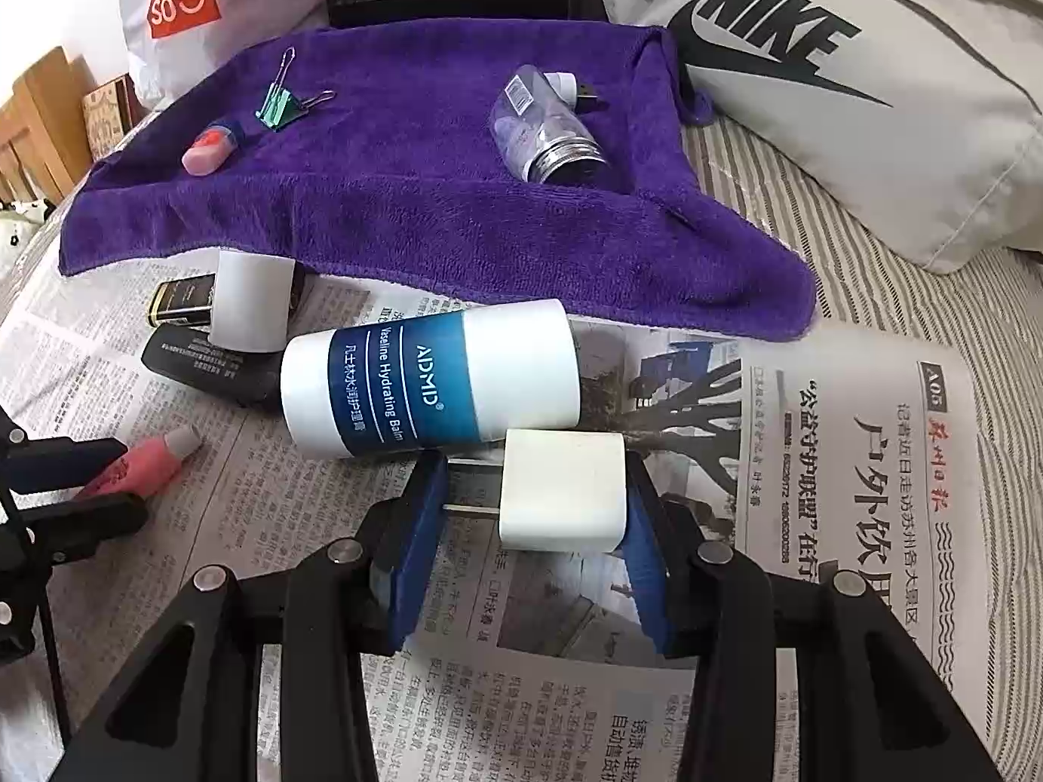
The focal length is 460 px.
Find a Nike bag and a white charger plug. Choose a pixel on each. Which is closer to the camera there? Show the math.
Nike bag: pixel (860, 38), depth ≈ 14.0 cm
White charger plug: pixel (562, 492), depth ≈ 9.9 cm
Compare the depths: 9.9 < 14.0
Closer to the camera: white charger plug
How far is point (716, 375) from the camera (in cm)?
14.1
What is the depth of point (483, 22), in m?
0.260
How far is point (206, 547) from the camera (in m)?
0.107
